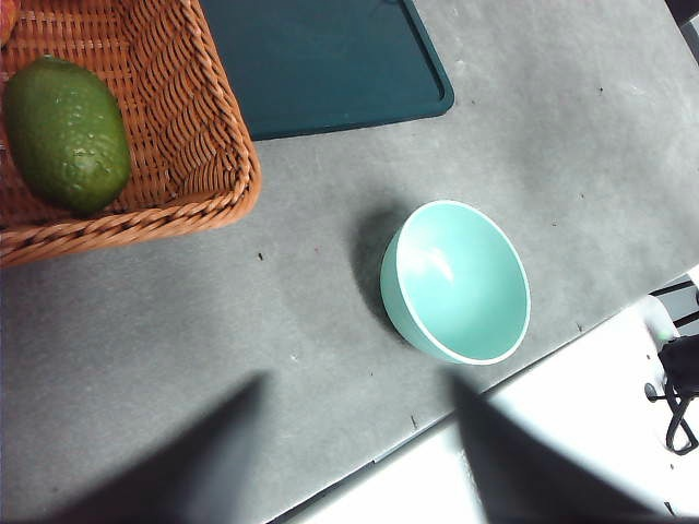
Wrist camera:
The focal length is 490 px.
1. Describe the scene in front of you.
I'm looking down at a grey surface with a pale mint-green bowl on it. At the upper left is an orange-brown woven basket holding a green avocado-like fruit and part of something reddish, and beside it is a flat dark teal board or tray. Beyond the edge of the surface there is a white area with a black object and a cable on the right.
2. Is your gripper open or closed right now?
It looks open.
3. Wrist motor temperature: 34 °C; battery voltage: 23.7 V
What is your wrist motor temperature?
34 °C
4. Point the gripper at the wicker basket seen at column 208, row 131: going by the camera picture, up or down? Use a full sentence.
As shown by the wrist cam, the gripper reaches the wicker basket seen at column 208, row 131 in aim by moving up.
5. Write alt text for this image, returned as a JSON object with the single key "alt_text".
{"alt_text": "View from above of a grey tabletop with a woven basket, a dark flat board and a pale green bowl, with blurred gripper fingers at the bottom."}
